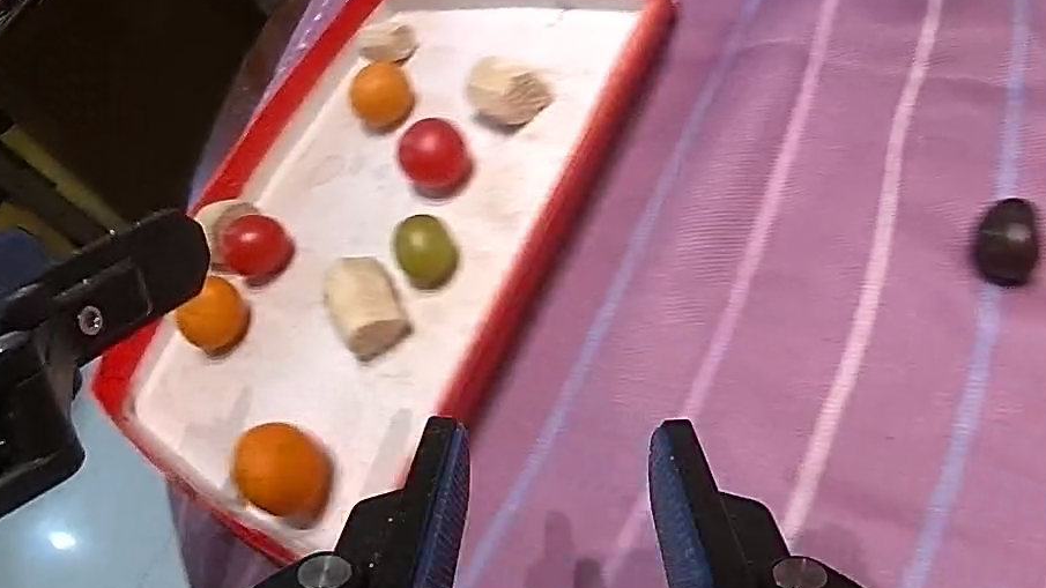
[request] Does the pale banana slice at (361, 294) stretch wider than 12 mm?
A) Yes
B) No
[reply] A
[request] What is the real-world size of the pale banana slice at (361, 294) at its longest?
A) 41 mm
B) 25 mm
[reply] A
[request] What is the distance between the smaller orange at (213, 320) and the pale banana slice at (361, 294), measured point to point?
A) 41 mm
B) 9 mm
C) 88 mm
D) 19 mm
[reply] C
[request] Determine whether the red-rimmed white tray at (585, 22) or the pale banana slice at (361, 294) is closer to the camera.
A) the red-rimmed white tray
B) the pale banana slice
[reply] B
